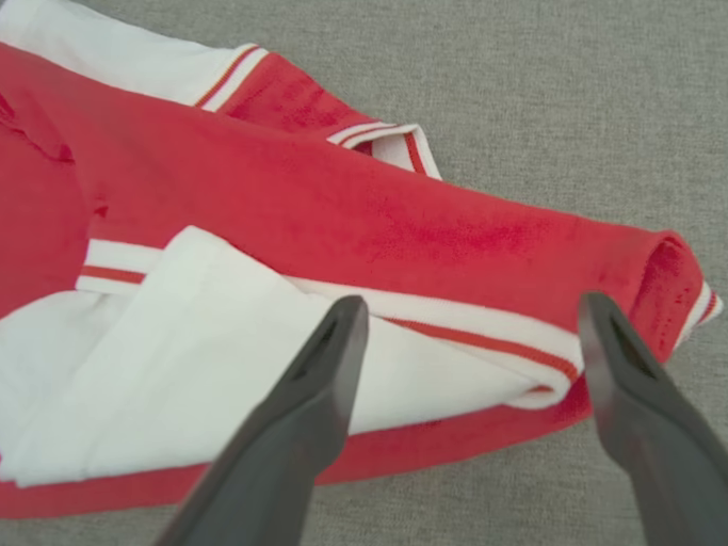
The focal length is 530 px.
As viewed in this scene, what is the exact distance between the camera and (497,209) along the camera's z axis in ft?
0.51

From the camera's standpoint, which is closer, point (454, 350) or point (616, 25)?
point (454, 350)

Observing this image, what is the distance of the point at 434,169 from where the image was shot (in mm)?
191

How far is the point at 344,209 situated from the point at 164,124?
7.2 centimetres

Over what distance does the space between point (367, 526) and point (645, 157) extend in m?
0.16

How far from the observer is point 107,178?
185 mm

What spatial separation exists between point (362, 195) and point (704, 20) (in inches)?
6.42

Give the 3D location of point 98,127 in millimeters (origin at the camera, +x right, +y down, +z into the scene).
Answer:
(-87, -49, 190)

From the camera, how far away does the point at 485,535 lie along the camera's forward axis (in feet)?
0.51

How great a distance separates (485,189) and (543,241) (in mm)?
46

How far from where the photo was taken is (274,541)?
0.07m

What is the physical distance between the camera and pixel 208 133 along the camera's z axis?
18.5 centimetres

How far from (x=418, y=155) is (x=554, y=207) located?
5.3 centimetres

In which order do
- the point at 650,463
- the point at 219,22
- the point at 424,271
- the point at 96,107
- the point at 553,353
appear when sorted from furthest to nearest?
the point at 219,22, the point at 96,107, the point at 424,271, the point at 553,353, the point at 650,463

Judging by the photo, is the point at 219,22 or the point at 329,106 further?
the point at 219,22

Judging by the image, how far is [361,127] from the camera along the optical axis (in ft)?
0.63

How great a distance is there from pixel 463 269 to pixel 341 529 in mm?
88

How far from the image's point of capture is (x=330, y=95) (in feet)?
0.68

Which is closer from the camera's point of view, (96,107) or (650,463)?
(650,463)

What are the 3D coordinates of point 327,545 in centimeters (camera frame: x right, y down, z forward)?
(-1.1, 8.3, 16.5)

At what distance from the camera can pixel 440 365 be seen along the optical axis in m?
0.13

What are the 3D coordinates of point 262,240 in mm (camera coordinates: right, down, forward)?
(-30, -10, 167)

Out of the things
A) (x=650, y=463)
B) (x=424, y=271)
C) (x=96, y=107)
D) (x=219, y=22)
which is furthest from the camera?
(x=219, y=22)
